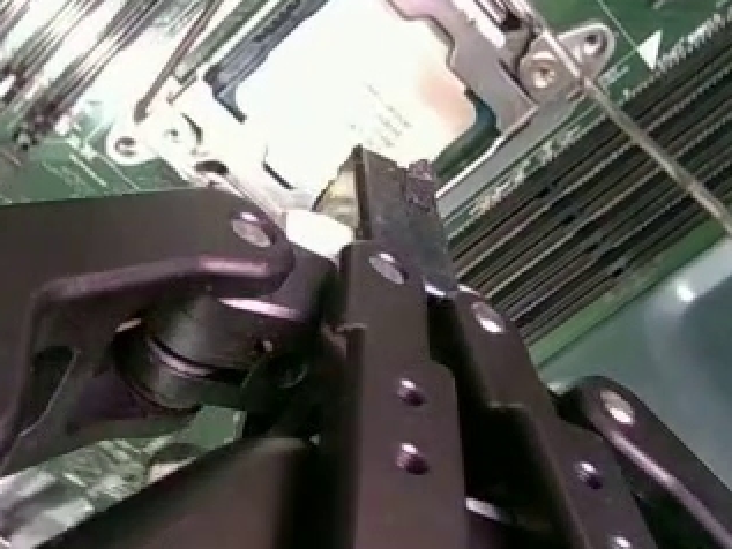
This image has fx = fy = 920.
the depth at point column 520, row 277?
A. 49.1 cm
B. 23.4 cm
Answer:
B
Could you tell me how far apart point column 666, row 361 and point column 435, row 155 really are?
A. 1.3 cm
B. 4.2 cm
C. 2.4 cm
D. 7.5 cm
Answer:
D
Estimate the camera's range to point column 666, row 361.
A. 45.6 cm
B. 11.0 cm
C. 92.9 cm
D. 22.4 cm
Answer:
D
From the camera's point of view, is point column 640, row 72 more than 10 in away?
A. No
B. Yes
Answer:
A
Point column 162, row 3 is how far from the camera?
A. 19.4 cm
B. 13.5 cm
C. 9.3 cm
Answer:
A
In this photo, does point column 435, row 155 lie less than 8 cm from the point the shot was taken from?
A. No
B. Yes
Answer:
A
